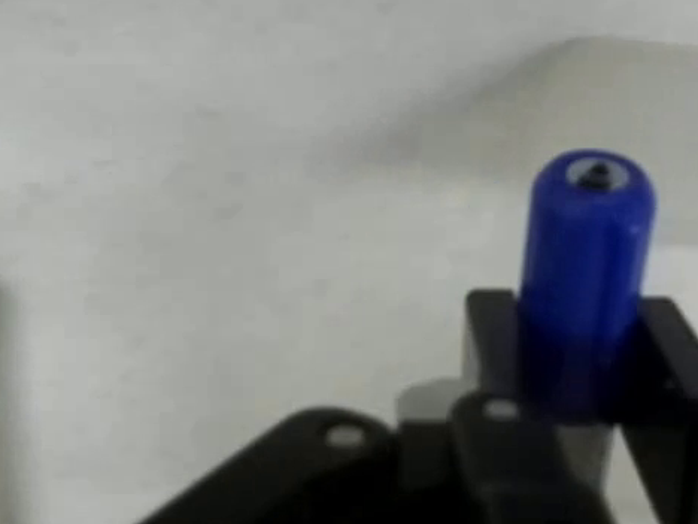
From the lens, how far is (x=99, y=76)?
24.7 centimetres

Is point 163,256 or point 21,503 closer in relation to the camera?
point 163,256

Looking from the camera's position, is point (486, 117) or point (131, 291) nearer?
point (486, 117)

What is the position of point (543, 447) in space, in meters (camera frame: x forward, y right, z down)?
(0.121, 0.022, 0.020)

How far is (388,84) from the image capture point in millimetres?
247

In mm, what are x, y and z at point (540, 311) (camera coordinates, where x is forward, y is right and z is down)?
(157, 28, 7)

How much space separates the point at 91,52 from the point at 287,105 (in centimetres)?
4.5

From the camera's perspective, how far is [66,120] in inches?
10.01

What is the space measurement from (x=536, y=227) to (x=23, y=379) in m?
0.200

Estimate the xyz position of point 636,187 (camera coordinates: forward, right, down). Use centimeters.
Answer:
(14.9, 3.9, -1.0)

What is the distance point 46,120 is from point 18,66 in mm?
15

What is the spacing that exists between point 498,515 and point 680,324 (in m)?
0.066

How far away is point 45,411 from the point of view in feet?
1.044

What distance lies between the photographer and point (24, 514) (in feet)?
1.148

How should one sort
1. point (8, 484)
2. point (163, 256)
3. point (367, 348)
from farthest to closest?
point (8, 484) → point (367, 348) → point (163, 256)

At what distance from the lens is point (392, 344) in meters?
0.299

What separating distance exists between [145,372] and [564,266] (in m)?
0.181

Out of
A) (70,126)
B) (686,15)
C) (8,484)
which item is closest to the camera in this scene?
(686,15)

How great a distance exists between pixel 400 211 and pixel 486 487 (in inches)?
6.58

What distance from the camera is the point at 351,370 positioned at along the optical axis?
12.06 inches

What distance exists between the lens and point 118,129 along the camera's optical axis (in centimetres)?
25.6

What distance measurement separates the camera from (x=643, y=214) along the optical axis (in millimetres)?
149

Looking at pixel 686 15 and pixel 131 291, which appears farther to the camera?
pixel 131 291
